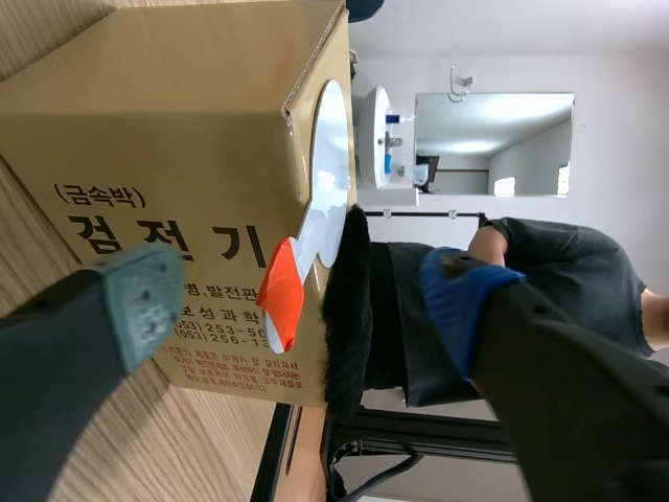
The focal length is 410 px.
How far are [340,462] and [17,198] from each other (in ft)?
2.956

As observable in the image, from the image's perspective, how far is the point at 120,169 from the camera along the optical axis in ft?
0.410

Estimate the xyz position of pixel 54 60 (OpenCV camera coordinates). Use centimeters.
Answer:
(-10.0, -6.6, 14.1)

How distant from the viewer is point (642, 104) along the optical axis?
82.75 inches

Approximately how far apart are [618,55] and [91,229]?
8.735 feet

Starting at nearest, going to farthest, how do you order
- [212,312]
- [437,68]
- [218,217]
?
1. [218,217]
2. [212,312]
3. [437,68]

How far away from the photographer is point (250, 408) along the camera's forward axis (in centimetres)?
37.5

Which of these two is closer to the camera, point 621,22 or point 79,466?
point 79,466

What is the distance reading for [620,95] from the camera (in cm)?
211.2

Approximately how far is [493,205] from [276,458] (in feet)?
7.011

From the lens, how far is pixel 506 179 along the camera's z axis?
255.8 centimetres

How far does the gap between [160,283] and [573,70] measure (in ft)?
8.447

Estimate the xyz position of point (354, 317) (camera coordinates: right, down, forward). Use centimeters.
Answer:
(0.6, 2.8, 17.0)

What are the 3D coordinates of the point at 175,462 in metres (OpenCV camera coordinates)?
(-0.102, 0.132, 0.249)

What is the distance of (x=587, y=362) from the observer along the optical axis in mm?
69

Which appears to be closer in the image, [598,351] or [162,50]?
[598,351]

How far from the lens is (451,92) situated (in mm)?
2267

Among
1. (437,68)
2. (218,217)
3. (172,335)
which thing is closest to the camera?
(218,217)

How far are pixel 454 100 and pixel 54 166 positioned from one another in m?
2.408

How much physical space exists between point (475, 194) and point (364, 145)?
34.18 inches

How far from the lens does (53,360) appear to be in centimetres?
7.8

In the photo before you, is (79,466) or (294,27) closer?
(294,27)

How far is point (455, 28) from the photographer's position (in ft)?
6.530
